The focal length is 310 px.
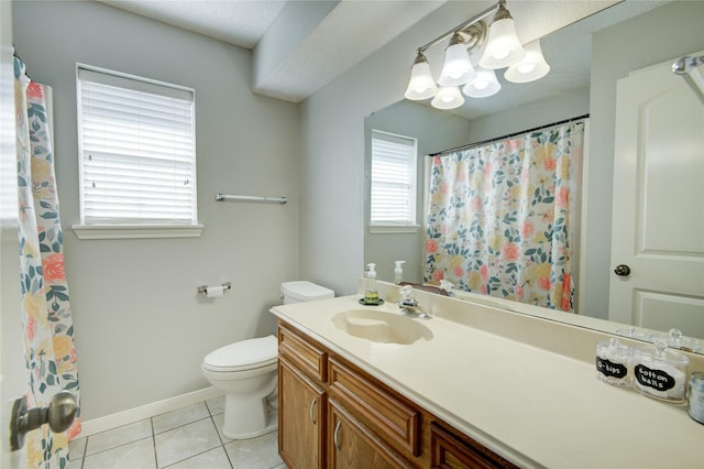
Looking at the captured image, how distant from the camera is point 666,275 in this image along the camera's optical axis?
0.88 meters

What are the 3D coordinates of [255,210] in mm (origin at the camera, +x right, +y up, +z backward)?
(-743, 183, -2406)

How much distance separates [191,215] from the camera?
7.14 feet

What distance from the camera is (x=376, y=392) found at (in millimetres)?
947

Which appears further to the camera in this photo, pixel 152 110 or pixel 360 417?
pixel 152 110

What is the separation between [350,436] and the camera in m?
1.05

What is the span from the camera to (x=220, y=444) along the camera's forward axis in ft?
5.87

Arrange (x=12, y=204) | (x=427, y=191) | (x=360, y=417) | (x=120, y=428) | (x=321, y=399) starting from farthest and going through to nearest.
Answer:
(x=120, y=428) > (x=427, y=191) > (x=321, y=399) > (x=360, y=417) > (x=12, y=204)

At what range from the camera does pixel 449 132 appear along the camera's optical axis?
4.87ft

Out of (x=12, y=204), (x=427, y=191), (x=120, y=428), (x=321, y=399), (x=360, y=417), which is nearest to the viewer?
(x=12, y=204)

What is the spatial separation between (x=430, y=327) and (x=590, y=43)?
3.74ft

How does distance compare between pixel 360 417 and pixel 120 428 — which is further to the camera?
pixel 120 428

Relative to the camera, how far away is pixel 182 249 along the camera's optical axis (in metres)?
2.12

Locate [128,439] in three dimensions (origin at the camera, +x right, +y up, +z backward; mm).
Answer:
(-1312, -1202, -1826)

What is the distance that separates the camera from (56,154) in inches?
69.0

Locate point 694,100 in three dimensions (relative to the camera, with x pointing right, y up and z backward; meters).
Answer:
(0.89, 0.35, -0.81)

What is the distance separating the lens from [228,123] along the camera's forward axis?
226cm

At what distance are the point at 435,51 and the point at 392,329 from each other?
134 centimetres

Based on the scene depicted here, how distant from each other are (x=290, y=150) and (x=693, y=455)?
99.5 inches

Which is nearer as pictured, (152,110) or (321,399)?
(321,399)

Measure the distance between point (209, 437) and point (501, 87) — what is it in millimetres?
2384

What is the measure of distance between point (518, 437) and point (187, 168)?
7.52 feet

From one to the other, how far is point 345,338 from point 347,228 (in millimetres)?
971
